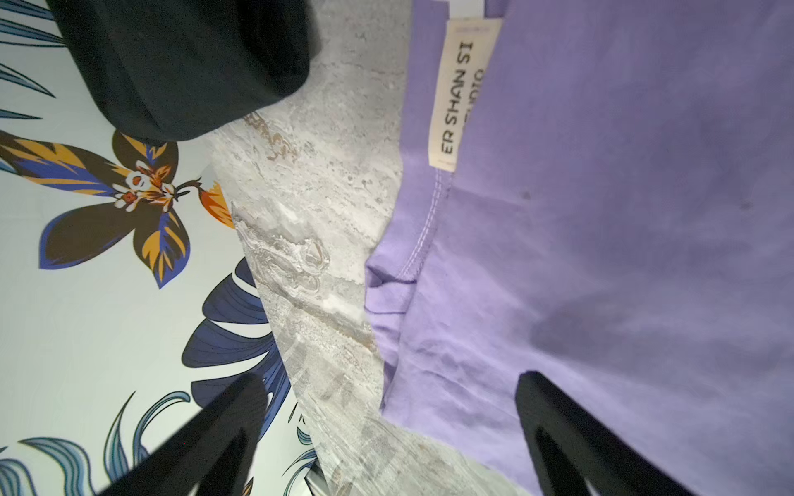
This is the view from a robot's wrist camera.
**Question:** In the wrist camera image, what side-to-side and up-down translation aligns the tool tip with the lavender shirt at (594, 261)? Answer in centimeters.
**Answer:** right: 6.2 and up: 4.2

**Question:** Current distance from fingertips to the cream sewn-in tag at (469, 42)? Answer in centimeters. Number only.
**Answer:** 10.6

**Question:** What distance along the pointing axis separates the jaws from the lavender shirt? Answer in centimeters. Number only.
**Answer:** 1.0

